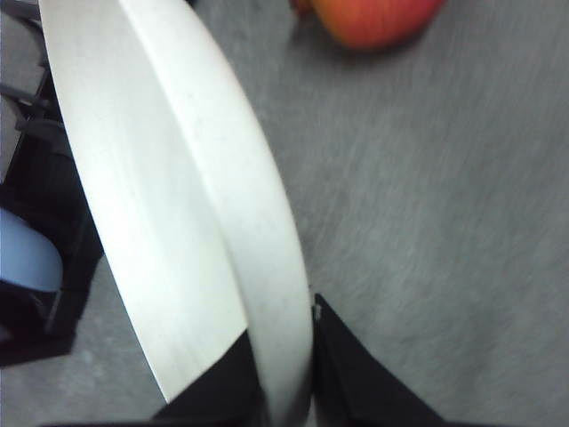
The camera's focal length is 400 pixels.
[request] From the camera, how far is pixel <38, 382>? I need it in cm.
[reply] approximately 33.0 centimeters
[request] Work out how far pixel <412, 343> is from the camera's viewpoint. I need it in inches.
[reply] approximately 8.6 inches
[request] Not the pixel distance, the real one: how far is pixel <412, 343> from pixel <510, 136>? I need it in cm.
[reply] approximately 12.3 centimeters
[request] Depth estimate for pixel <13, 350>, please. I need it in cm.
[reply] approximately 27.9 centimeters
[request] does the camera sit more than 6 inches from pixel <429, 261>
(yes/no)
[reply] yes
